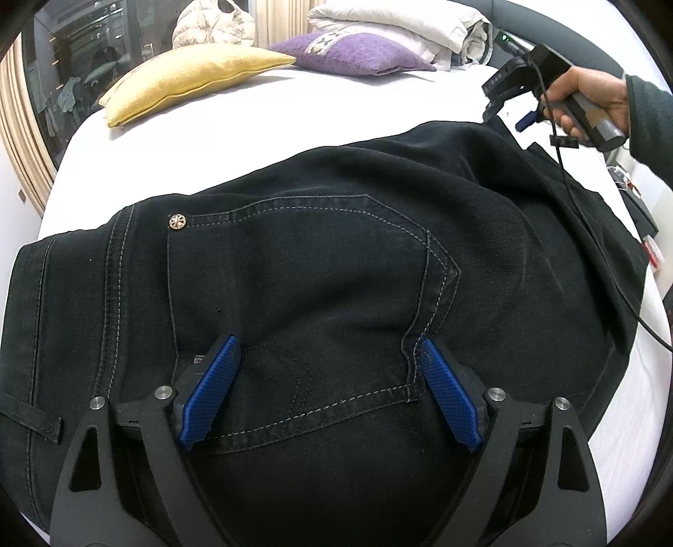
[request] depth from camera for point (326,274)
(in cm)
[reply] 10.8 cm.
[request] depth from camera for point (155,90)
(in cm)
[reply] 28.5 cm.
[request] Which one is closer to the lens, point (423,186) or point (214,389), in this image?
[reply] Point (214,389).
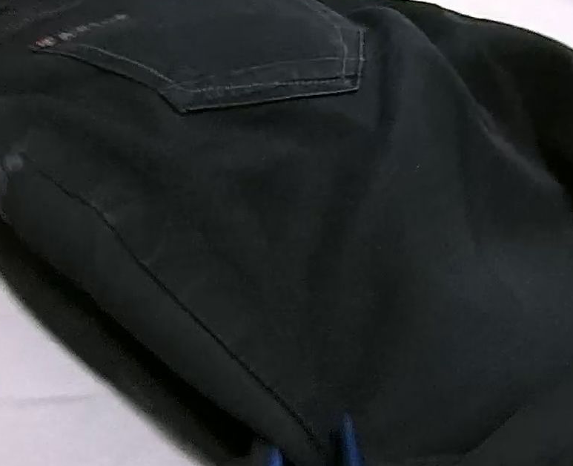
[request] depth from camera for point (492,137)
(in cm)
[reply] 17.4 cm.
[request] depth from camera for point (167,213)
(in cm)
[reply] 13.2 cm.
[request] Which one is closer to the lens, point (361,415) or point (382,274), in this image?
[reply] Point (361,415).
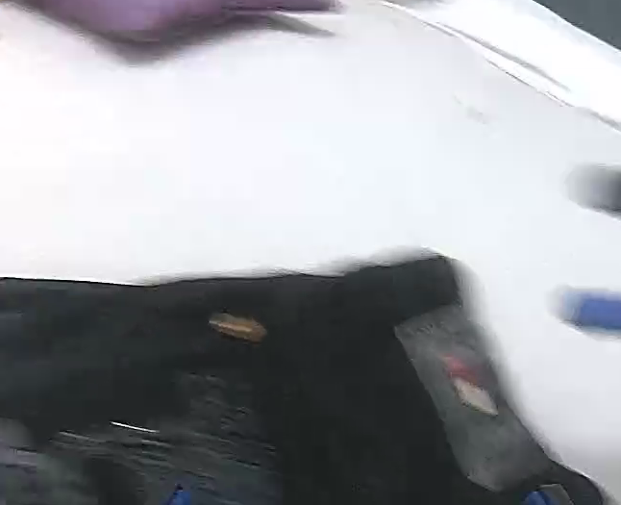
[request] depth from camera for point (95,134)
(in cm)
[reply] 41.6 cm.
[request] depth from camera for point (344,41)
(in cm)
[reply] 83.1 cm.
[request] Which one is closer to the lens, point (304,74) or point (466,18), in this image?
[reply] Point (304,74).
